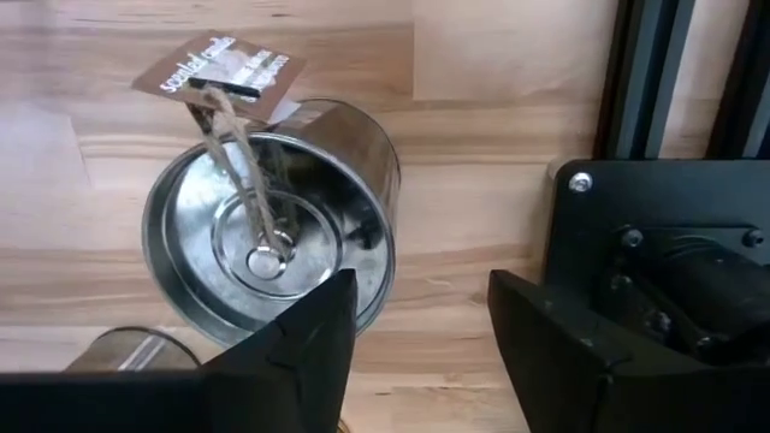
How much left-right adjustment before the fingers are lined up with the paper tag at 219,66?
left by 2.5 inches
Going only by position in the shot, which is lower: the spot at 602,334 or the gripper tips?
the spot at 602,334
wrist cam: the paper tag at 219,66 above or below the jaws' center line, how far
up by 2.3 inches
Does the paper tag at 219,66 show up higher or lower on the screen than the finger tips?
higher
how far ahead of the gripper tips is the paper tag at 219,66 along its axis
1.1 inches
